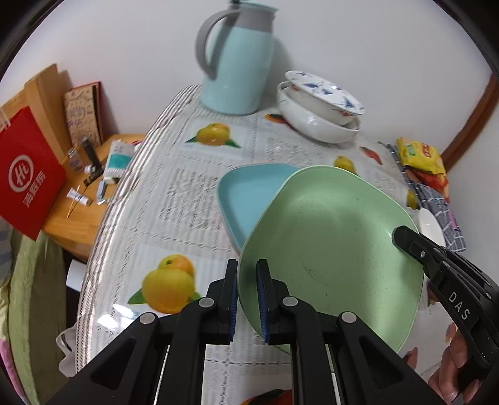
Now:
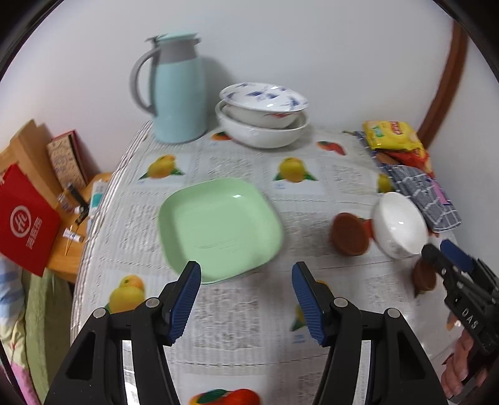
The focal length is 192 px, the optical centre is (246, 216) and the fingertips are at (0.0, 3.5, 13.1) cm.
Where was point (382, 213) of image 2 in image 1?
[420, 227]
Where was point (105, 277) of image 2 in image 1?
[137, 254]
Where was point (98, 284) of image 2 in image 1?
[126, 263]
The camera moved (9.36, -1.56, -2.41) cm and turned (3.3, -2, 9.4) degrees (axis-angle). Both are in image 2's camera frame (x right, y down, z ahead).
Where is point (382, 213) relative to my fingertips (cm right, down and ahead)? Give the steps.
In image 1: (420, 227)
Lens distortion: too large to triangulate
Depth by eye ≈ 24.0 cm
Right of the camera ≈ 20.7 cm
Down from the camera ≈ -0.5 cm
From the fingertips = (right, down, depth) − fingertips = (20.7, -0.5, 24.0) − (0.0, 3.5, 13.1) = (20.7, -4.0, 10.9) cm
Between the fingers? no
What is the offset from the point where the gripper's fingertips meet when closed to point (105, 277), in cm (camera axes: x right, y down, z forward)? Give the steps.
In image 1: (137, 254)
Lens distortion: too large to triangulate
Depth by eye ≈ 20.4 cm
Right of the camera ≈ -19.6 cm
Down from the camera ≈ 8.4 cm
From the fingertips = (right, down, depth) − fingertips = (-19.6, 8.4, 20.4) − (0.0, 3.5, 13.1) = (-19.6, 4.9, 7.3) cm
Between the fingers? no
